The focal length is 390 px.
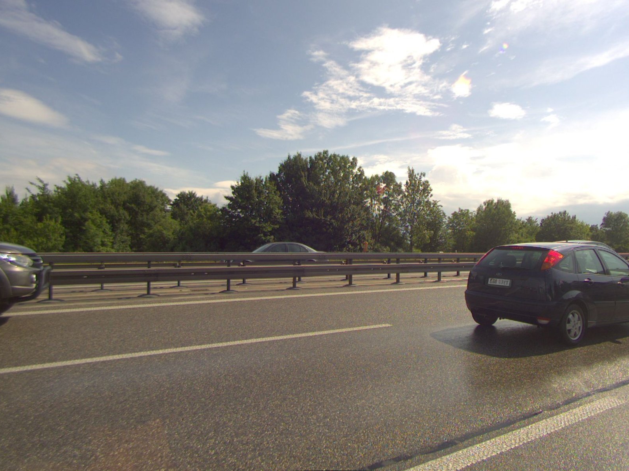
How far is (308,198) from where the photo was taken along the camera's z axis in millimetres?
39803

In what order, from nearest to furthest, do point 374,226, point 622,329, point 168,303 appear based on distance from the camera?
point 622,329, point 168,303, point 374,226

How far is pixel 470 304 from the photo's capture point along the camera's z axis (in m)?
5.84

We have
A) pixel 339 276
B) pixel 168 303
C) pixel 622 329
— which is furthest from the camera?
pixel 339 276

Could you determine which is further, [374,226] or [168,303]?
[374,226]

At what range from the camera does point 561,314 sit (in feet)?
17.9

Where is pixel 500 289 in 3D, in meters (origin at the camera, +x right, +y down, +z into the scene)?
(2.69, 0.74, 5.47)

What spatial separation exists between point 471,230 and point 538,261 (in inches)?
2528

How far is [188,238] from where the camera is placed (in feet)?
119

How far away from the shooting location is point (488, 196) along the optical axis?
62789 mm

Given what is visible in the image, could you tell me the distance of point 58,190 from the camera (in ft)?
184

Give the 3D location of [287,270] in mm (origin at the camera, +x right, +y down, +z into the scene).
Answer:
(-761, 964, 11265)

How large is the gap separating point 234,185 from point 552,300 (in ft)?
115

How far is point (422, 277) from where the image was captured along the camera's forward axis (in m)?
14.7

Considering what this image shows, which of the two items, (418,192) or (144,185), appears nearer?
(418,192)

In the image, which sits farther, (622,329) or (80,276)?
(80,276)

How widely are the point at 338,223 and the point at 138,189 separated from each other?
31.5 m

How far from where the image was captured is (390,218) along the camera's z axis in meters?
44.0

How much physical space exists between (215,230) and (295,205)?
9559mm

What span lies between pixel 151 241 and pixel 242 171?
10414 millimetres

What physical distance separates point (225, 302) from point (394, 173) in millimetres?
41262

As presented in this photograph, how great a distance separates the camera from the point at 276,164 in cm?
4562

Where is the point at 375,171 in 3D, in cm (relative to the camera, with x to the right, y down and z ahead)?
(770, -779, 4844)
